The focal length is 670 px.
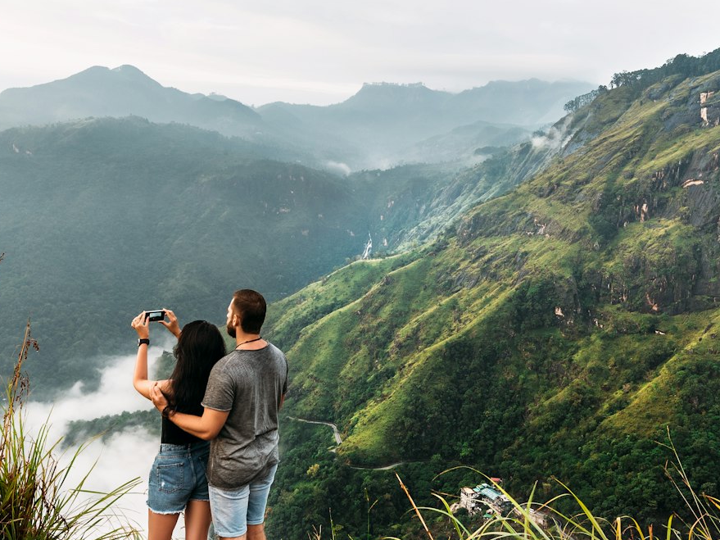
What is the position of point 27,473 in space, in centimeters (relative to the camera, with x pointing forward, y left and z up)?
(349, 183, -111)

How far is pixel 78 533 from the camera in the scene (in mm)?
3844

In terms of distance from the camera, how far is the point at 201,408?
380 cm

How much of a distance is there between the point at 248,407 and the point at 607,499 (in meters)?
80.7

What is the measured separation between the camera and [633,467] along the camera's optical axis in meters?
80.7

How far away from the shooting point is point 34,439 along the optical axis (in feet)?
11.9

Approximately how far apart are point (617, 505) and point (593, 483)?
366 centimetres

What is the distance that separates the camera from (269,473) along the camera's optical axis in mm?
4042

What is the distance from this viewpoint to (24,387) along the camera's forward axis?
3.71m

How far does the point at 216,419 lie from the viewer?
3607 millimetres

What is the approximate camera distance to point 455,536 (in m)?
3.47

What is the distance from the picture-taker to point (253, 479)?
3.88m

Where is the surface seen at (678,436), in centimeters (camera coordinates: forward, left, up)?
(8446, -3615, -1946)

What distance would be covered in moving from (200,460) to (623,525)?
226 cm

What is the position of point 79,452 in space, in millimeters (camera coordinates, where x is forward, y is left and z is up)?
(3231, 1422, -918)
